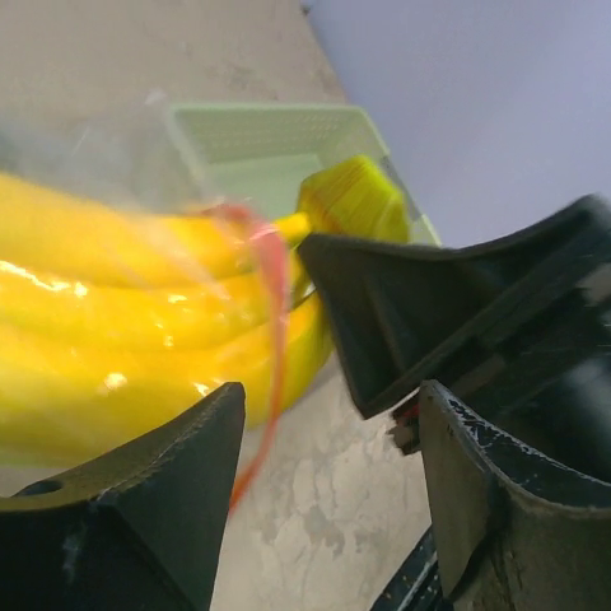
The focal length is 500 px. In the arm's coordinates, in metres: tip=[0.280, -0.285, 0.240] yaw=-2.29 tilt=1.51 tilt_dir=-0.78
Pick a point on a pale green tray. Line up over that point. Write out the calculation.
Pale green tray: pixel (253, 152)
Where the gripper would land: (65, 527)
Error right in the picture ~ 0.047 m
Error up in the picture ~ 0.359 m
Picture right, in the arm's axes = (cos(yaw), sin(yaw)) = (cos(-2.29), sin(-2.29)) = (-0.659, -0.752)
Picture up, in the arm's axes = (-sin(yaw), cos(yaw)) = (0.752, -0.659)
Move = error right * picture right + error up * picture up = 0.047 * (-0.659, -0.752) + 0.359 * (0.752, -0.659) = (0.239, -0.272) m
Goal = tip + move = (0.280, -0.285) + (0.239, -0.272) = (0.519, -0.557) m
Length of the move = sqrt(0.239**2 + (-0.272)**2) = 0.362 m
Lined up before the move (within 0.02 m)? 0.362 >= 0.02, so no
